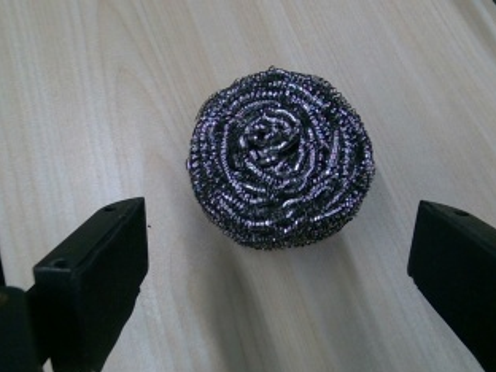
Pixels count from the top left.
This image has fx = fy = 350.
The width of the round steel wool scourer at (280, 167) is 5.6 centimetres.
